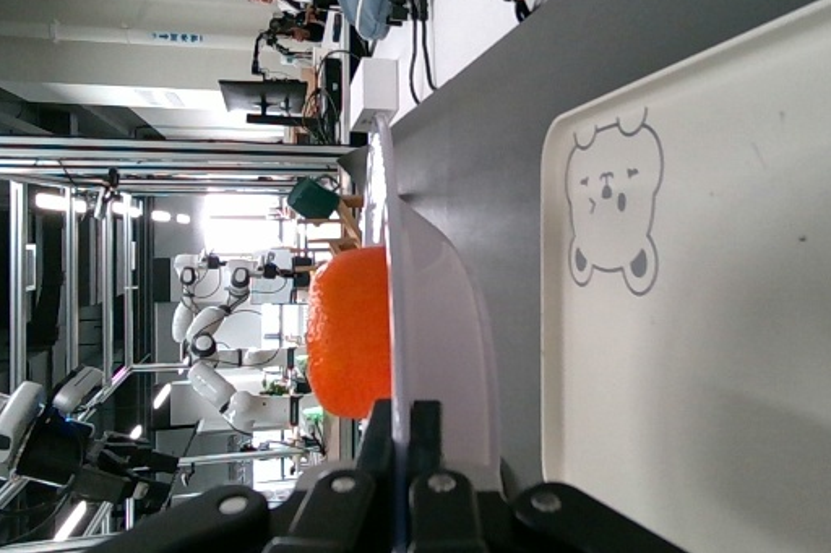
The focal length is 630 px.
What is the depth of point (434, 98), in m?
0.83
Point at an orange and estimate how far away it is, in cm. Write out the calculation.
Location: (346, 331)
Edges: (345, 251), (351, 418)
Span in the image = √((351 − 345)² + (418 − 251)²) = 167 px
Actual span ≈ 6.0 cm
Distance = focal length × actual span / span in the image = 630 × 6.0 / 167 = 22.6 cm
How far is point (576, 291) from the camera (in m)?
0.41
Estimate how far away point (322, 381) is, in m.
0.22
